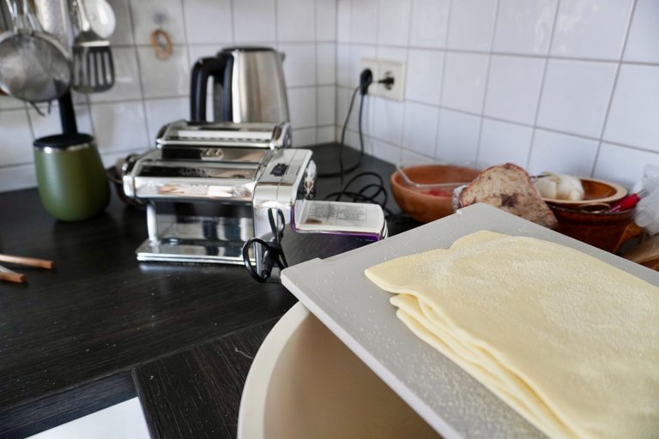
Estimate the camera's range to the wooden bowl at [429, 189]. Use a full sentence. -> Seen from the camera, the wooden bowl at [429, 189] lies at a depth of 110.5cm.
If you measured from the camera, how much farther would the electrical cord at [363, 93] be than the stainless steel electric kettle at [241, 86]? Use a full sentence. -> The range offset of the electrical cord at [363, 93] beyond the stainless steel electric kettle at [241, 86] is 23.4cm.
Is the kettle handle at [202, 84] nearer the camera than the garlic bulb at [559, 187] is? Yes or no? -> no
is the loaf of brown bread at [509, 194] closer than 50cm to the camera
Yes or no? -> no
